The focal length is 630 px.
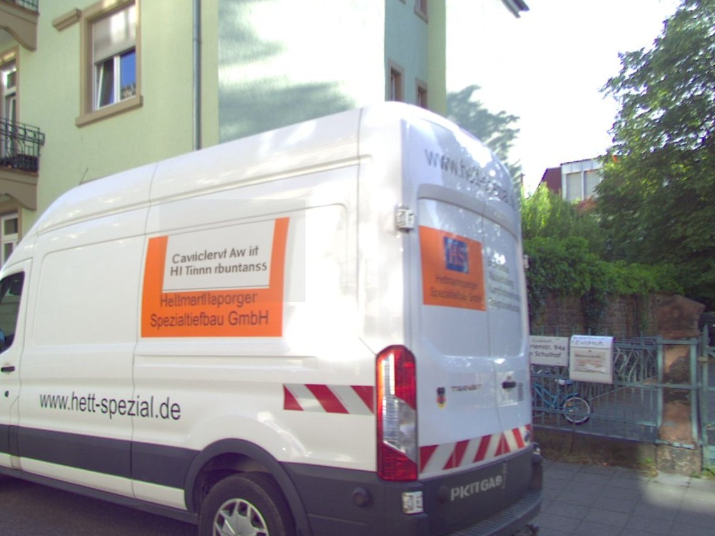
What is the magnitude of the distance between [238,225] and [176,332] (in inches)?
30.2

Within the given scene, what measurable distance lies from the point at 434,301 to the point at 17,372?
350 cm

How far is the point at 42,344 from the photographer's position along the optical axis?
15.1ft

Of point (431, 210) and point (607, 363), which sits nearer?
point (431, 210)

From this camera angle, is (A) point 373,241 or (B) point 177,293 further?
(B) point 177,293

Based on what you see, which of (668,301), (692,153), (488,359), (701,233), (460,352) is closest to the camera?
(460,352)

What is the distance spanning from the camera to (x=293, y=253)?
3.40 m

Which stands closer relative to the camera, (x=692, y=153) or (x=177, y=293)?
(x=177, y=293)

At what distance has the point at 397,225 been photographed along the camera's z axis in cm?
308

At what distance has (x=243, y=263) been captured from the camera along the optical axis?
3.58m

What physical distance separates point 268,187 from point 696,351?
15.0 feet

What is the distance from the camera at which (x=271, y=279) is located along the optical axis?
3439 millimetres

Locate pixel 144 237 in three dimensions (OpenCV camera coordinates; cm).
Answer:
(-143, -20, 408)

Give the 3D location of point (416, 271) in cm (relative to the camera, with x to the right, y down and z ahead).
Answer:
(27, 2, 308)

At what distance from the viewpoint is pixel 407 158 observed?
3.18 metres

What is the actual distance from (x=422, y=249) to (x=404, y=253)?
0.45 feet

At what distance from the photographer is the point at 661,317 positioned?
6.21 meters

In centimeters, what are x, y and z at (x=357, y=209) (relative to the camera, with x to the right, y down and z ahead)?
(-1, -29, 323)

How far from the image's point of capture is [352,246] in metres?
3.21

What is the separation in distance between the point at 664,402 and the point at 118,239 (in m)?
5.19

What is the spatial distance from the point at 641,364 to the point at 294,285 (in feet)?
14.2

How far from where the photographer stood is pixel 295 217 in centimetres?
344

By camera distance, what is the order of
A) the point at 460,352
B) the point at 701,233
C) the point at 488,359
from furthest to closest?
1. the point at 701,233
2. the point at 488,359
3. the point at 460,352
